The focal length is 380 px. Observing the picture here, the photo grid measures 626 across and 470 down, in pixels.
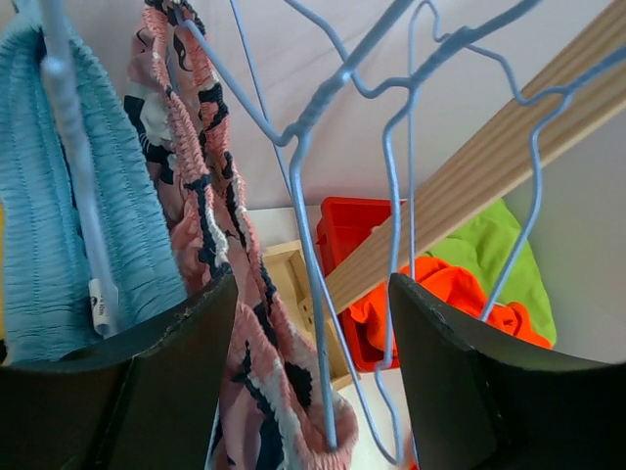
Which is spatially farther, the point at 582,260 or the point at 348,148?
the point at 582,260

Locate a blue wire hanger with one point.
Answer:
(296,187)

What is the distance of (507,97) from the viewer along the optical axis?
0.622 meters

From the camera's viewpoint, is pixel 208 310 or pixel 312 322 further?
pixel 312 322

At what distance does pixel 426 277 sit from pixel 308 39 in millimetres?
390

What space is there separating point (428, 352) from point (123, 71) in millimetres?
385

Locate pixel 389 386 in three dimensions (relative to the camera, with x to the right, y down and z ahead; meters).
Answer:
(0.121, 0.244, 0.627)

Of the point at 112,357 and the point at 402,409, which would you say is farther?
the point at 402,409

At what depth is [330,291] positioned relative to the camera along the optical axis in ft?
1.769

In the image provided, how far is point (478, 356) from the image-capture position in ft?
0.240

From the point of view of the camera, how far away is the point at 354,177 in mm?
711

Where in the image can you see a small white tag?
[101, 305]

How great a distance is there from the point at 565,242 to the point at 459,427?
0.843 meters

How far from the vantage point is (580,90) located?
0.736 ft

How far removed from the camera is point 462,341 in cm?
8.4

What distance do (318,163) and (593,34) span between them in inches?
17.47

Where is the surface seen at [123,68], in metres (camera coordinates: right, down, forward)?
(-0.182, -0.160, 0.357)

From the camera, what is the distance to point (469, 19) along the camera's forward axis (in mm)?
450

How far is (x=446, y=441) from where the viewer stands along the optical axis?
87 millimetres
